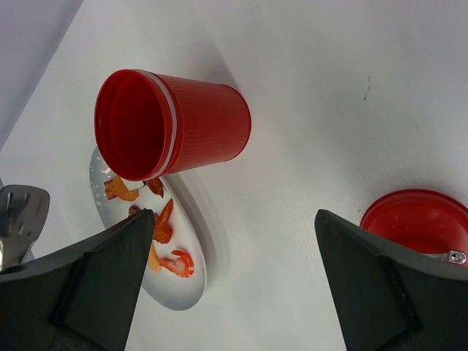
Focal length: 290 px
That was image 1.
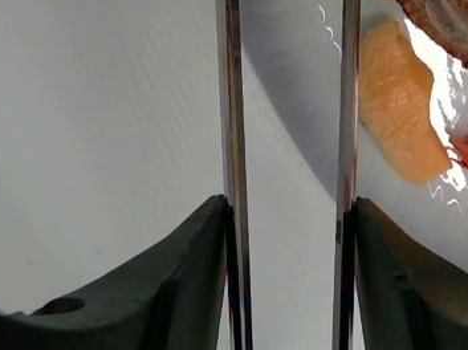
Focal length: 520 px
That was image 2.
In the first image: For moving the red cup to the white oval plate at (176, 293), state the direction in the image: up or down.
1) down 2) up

1) down

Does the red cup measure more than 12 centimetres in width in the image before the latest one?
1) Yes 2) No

2) No

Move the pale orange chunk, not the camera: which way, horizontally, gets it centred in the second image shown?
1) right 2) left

2) left

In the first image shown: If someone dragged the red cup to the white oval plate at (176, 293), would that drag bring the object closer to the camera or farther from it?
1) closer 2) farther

2) farther

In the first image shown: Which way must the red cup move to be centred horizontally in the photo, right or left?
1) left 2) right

2) right

